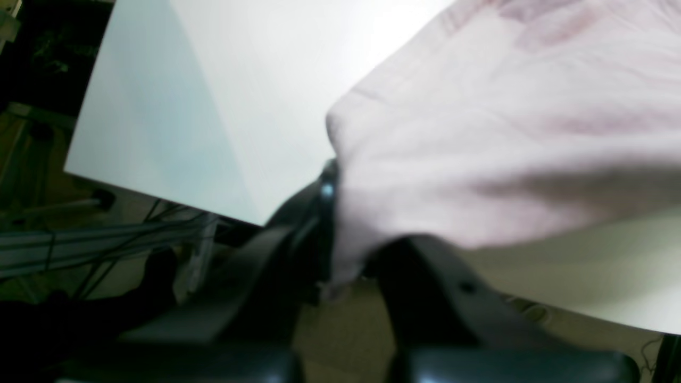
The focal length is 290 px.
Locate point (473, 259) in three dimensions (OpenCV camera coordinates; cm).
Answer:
(9.2, 4.7, 20.9)

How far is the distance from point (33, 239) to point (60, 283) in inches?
33.17

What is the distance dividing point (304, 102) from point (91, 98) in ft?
0.61

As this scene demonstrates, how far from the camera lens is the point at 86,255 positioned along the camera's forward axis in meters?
0.52

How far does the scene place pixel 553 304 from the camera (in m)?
0.20

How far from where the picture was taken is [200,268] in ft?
3.10

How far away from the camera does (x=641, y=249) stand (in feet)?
0.65

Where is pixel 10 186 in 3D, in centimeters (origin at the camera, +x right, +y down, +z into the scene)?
(-126.1, -3.0, 105.9)

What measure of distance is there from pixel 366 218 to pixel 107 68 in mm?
283

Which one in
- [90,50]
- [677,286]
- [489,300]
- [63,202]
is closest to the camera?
[489,300]

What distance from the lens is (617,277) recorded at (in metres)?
0.20

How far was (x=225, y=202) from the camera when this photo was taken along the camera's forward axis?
0.749ft

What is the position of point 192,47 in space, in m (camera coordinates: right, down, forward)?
(-0.128, -0.123, 0.240)

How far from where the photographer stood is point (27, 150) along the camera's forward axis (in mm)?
1072

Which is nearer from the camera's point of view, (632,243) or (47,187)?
(632,243)

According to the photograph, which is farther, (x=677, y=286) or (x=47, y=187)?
(x=47, y=187)

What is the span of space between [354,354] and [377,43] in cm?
96.1

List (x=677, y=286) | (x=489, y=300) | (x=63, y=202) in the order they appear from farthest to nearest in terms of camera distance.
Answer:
(x=63, y=202) → (x=677, y=286) → (x=489, y=300)

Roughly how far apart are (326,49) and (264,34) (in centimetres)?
5.3

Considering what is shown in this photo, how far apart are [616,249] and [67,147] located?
1519mm

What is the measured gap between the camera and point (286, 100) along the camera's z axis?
0.23 metres

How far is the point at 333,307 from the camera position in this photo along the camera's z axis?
0.96 meters

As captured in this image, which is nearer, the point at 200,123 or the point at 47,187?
the point at 200,123
